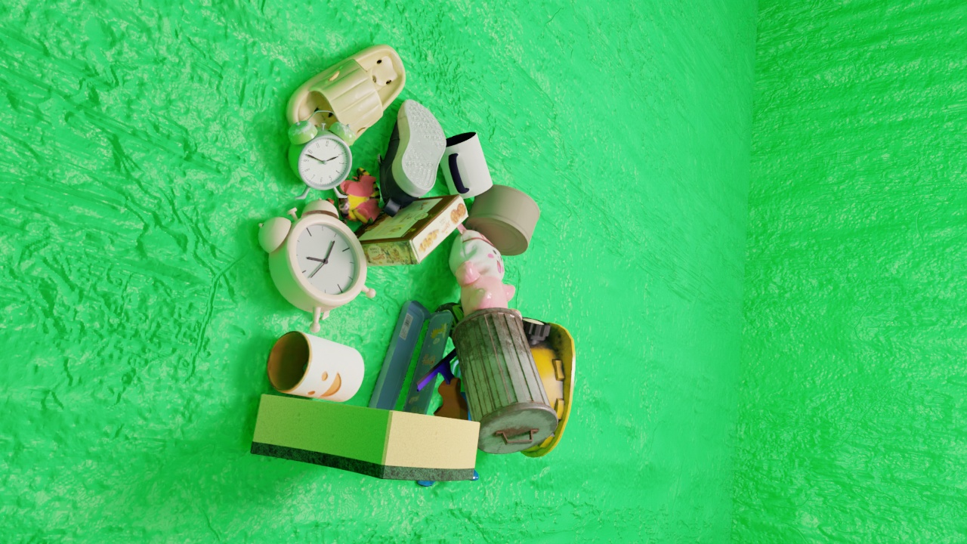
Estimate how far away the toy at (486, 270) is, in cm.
121.4
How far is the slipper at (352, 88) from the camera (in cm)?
103.4
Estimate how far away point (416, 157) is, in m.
1.065
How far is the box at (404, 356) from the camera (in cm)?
112.1
